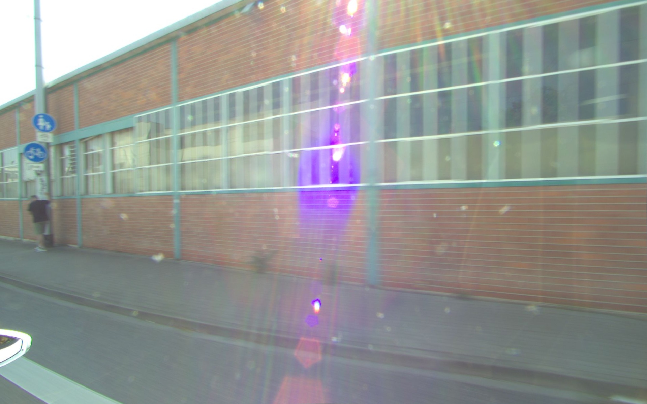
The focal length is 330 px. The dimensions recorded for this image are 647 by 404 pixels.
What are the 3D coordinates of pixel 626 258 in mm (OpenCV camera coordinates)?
(3568, 572, 3898)

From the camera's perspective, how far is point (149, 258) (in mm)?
8178

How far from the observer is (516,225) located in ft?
14.4

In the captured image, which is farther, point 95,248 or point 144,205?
point 95,248

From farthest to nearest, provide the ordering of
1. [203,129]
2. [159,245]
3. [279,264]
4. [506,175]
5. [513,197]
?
[159,245]
[203,129]
[279,264]
[506,175]
[513,197]

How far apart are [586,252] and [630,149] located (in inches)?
49.9

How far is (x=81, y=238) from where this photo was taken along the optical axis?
10.5m

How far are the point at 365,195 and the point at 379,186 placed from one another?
0.28m

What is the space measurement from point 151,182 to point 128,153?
5.74 ft

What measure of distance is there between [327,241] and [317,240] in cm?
21

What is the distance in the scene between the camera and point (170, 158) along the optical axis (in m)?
9.19

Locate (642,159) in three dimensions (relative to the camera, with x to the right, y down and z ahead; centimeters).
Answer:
(383, -56, 397)

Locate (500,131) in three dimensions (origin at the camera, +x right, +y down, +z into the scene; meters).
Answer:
(2.37, -0.99, 4.45)

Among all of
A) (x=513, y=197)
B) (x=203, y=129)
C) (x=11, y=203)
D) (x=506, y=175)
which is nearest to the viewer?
(x=513, y=197)

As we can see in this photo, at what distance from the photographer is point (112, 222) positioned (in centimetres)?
947

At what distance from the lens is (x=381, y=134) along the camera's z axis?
5235 millimetres

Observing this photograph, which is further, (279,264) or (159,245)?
(159,245)

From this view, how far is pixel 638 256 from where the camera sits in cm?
388

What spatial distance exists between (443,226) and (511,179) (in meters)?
1.13

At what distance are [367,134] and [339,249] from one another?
1861 mm

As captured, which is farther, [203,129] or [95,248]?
[95,248]

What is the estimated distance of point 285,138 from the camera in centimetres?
608

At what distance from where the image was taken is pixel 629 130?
155 inches
